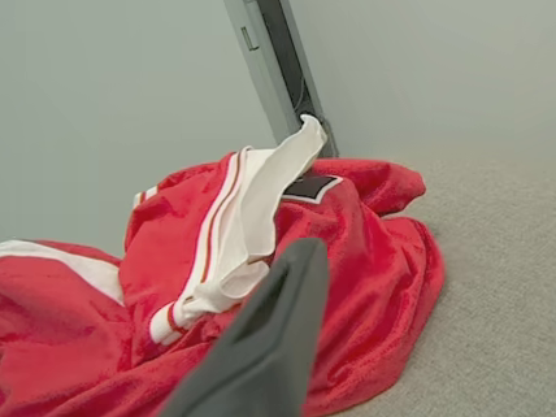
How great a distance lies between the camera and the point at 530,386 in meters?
0.28

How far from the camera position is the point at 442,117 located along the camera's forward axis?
1.05 m

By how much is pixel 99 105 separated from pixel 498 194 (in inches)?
25.58

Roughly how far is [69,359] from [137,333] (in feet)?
0.13

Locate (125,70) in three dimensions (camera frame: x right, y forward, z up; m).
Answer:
(-0.204, 0.963, 0.191)

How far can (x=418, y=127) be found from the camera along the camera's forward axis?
110.7 centimetres

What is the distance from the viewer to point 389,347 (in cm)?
32.3

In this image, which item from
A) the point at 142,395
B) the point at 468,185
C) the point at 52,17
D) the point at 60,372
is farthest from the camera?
the point at 52,17

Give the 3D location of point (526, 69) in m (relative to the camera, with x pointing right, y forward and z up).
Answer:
(0.346, 0.853, 0.197)

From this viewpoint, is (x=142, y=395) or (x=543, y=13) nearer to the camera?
(x=142, y=395)

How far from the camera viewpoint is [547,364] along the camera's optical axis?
0.29m

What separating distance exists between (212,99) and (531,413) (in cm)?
81.9

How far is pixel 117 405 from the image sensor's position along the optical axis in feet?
1.13

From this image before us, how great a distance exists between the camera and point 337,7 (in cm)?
114.7

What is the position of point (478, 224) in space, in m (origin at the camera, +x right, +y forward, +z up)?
(0.140, 0.434, -0.011)

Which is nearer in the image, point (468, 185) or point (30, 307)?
point (30, 307)

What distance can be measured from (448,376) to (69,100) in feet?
2.51

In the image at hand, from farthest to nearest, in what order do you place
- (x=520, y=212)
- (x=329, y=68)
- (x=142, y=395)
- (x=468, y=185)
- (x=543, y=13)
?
(x=329, y=68)
(x=543, y=13)
(x=468, y=185)
(x=520, y=212)
(x=142, y=395)

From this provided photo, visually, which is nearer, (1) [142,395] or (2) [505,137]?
(1) [142,395]

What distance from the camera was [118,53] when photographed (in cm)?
95.7

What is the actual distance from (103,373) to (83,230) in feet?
2.13

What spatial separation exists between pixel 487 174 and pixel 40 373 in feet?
1.12

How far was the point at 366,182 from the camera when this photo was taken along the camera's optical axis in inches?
16.28
